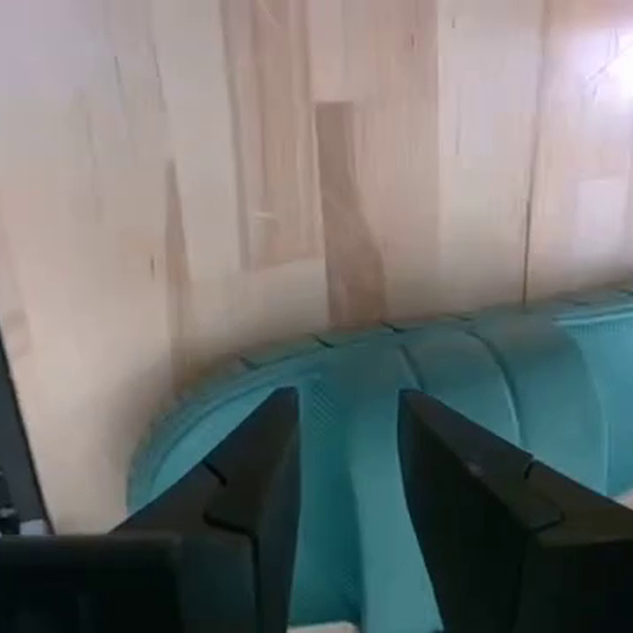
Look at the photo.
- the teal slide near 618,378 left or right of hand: Right
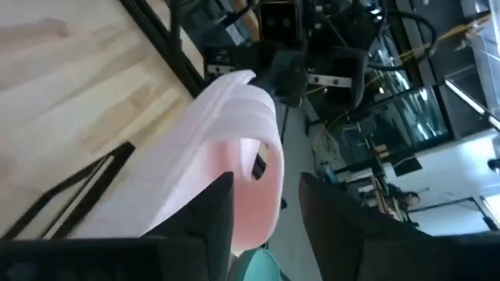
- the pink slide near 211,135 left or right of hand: Left
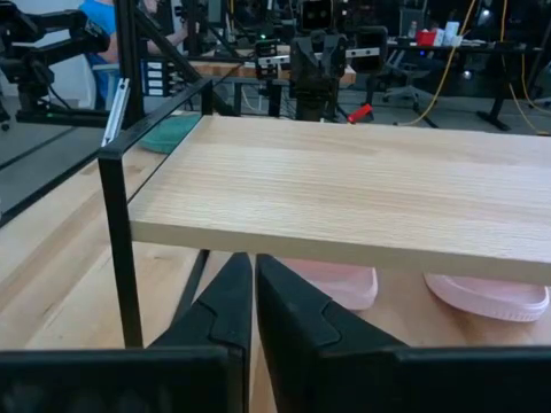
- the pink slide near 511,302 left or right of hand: Right
